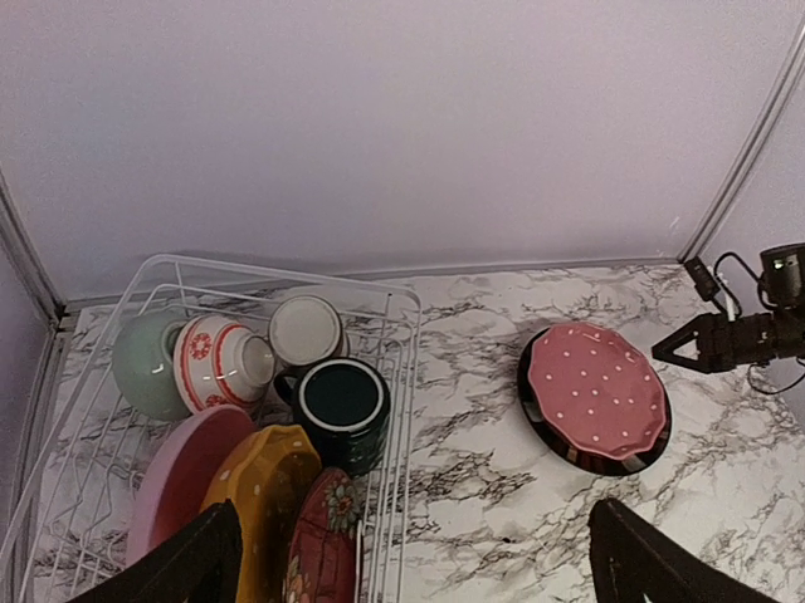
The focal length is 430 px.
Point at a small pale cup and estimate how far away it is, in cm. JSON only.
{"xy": [307, 329], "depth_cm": 37.3}
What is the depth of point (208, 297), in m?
0.53
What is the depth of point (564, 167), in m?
0.56
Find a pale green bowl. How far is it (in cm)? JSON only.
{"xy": [141, 364], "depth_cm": 34.2}
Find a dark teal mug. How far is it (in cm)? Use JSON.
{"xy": [340, 400], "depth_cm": 33.6}
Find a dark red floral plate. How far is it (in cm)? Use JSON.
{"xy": [325, 540], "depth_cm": 26.2}
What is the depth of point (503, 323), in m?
0.58
